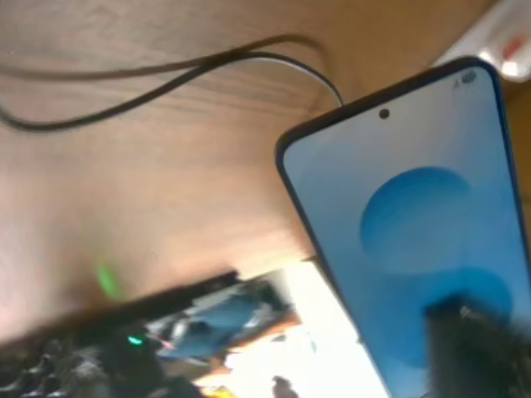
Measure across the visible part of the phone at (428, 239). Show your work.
Physical size ≈ 7.5 cm
Endpoints: (332, 283), (518, 200)
Apparent size = √((518 − 332)² + (283 − 200)²) = 204 px
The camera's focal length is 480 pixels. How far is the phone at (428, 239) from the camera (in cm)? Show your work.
Distance from the camera = focal length × physical size ÷ apparent size = 480 × 7.5 ÷ 204 = 17.6 cm
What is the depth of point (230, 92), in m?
0.30
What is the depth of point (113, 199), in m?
0.32
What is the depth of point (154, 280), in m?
0.51
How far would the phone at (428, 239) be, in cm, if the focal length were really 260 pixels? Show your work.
Distance from the camera = focal length × physical size ÷ apparent size = 260 × 7.5 ÷ 204 = 9.6 cm
